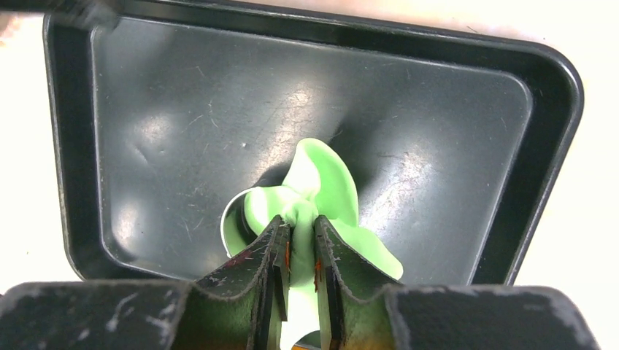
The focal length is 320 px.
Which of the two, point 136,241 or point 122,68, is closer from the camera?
point 122,68

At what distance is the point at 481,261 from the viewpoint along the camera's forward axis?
0.230 meters

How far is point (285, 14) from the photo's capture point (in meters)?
0.200

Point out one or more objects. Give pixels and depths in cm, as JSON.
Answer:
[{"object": "dough", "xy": [324, 175], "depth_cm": 14.5}]

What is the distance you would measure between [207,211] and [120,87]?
11.7 centimetres

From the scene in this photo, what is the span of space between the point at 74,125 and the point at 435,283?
1.027 ft

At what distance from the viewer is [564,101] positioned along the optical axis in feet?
0.587

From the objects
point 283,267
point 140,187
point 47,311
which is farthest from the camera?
point 140,187

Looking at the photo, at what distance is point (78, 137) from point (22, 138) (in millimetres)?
60

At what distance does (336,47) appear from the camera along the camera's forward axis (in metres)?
0.208

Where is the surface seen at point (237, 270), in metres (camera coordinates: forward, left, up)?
(0.082, 0.019, -0.024)

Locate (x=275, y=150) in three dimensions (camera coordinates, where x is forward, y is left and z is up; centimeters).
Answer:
(23.2, 2.5, 1.9)

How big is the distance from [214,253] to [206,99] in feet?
0.418

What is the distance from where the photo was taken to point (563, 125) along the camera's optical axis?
18.0 cm

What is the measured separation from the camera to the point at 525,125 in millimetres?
201

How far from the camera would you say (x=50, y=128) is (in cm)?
26.3

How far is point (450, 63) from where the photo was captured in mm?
199

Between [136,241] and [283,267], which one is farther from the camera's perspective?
[136,241]
